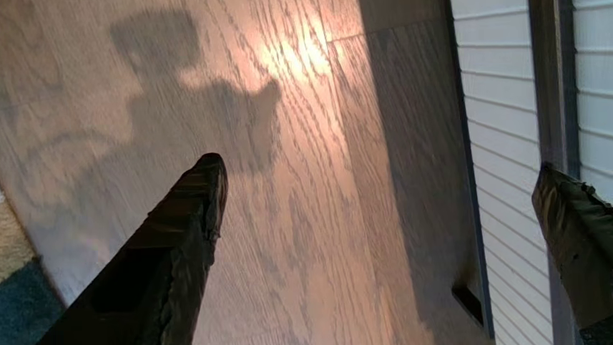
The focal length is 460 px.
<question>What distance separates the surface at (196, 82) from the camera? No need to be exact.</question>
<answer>19 inches</answer>
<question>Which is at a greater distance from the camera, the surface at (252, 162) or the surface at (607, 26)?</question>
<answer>the surface at (252, 162)</answer>
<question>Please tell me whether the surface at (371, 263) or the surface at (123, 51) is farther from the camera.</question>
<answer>the surface at (371, 263)</answer>
